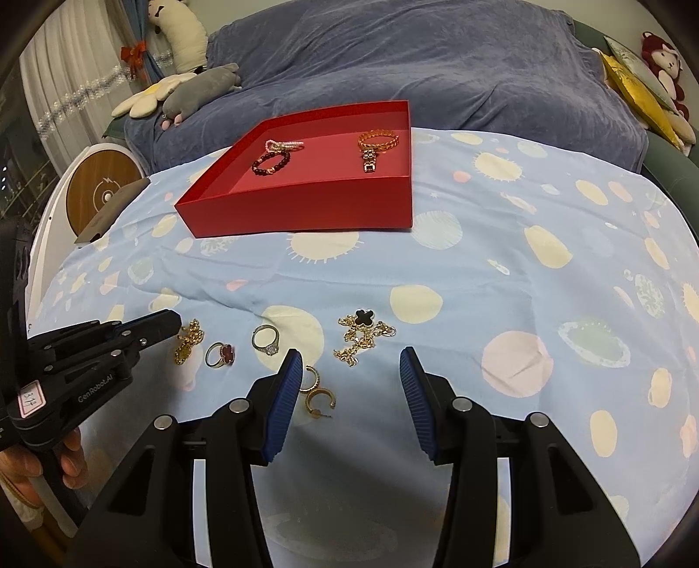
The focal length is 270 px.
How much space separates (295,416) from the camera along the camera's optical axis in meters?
0.141

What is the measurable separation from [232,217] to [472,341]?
23.1 cm

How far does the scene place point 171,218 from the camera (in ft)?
1.043

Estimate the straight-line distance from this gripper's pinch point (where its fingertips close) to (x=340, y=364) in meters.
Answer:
0.032

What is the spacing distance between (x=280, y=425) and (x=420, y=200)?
0.746 feet

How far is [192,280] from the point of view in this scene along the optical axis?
0.220m

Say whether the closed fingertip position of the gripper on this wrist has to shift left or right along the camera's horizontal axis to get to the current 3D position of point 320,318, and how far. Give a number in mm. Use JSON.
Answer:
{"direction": "left", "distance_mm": 21}

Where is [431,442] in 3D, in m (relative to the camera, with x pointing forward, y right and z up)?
(0.068, 0.025, -0.048)

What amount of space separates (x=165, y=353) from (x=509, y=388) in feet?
0.827

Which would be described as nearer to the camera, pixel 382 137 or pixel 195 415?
pixel 195 415

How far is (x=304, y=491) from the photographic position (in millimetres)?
112

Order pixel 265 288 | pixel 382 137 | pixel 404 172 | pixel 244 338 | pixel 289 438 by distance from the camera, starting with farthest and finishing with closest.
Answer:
1. pixel 382 137
2. pixel 404 172
3. pixel 265 288
4. pixel 244 338
5. pixel 289 438

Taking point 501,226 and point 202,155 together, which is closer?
point 501,226

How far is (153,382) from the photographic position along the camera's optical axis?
16.5cm

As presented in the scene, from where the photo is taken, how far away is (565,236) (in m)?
0.188

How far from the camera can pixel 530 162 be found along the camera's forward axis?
0.896 feet

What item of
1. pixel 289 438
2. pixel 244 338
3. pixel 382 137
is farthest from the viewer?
pixel 382 137

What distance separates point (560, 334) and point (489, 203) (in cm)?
14.1

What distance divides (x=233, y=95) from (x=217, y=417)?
4.356 ft

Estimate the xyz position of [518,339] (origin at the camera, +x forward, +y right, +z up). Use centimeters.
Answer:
(14.6, 10.8, -3.6)

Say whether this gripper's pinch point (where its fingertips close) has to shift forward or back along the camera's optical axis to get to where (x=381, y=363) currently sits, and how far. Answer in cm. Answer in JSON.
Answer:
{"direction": "forward", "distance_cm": 2.5}

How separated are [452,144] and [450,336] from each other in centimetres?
28.4

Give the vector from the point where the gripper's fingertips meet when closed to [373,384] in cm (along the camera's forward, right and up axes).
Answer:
(1.8, 1.2, -2.2)

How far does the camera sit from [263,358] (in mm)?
167

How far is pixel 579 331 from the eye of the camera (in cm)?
13.7

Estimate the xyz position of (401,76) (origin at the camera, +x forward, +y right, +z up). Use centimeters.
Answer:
(65.4, 16.4, 65.6)

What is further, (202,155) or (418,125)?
(202,155)
